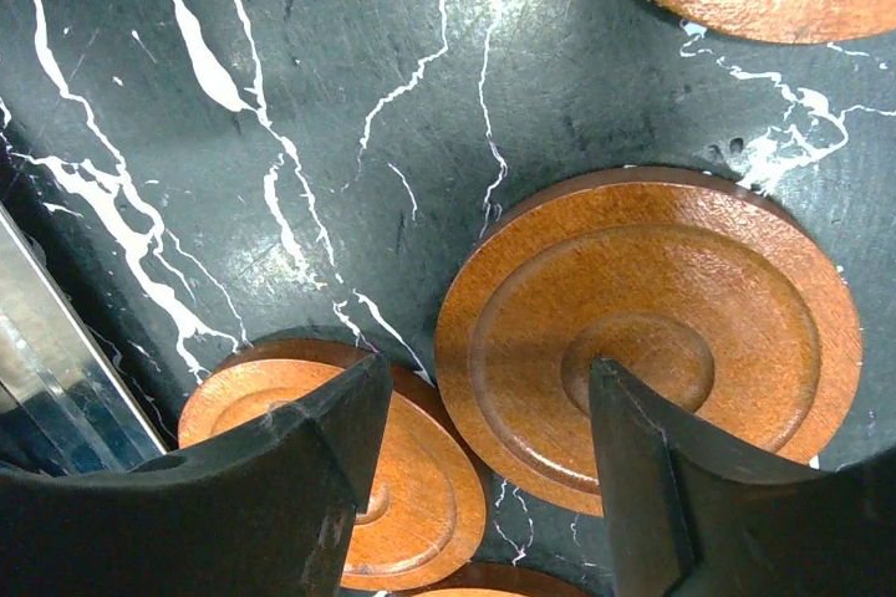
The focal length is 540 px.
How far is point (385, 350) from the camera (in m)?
0.166
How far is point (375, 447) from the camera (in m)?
0.135
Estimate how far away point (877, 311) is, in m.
0.136
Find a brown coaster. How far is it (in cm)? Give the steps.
Pixel: (646, 266)
Edges: (439, 384), (841, 281)
Span in the image = √((841 - 439)² + (384 - 281)²) = 415 px
Physical span ≈ 10.4 cm
Distance from the camera = focal length × physical span / span in the image = 540 × 10.4 / 415 = 13.5 cm
